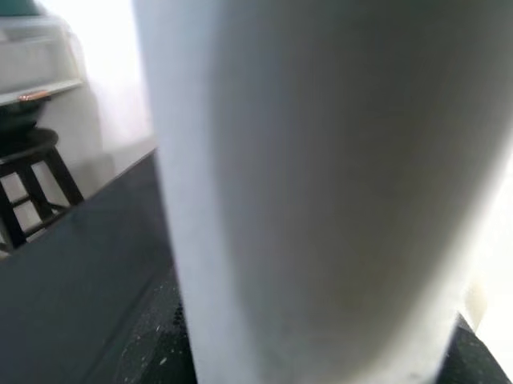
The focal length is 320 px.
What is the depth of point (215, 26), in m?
0.089
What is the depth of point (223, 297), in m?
0.061
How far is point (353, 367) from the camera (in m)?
0.066
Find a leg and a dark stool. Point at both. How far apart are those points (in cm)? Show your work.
Leg: at (33, 187), depth ≈ 86.3 cm
Dark stool: at (22, 151), depth ≈ 82.8 cm
Gap across the image ≈ 9.3 cm
Depth gap = 86.3 − 82.8 = 3.5 cm
Total distance = √(gap across the image² + depth gap²) = √(9.3² + 3.5²) = 9.9 cm
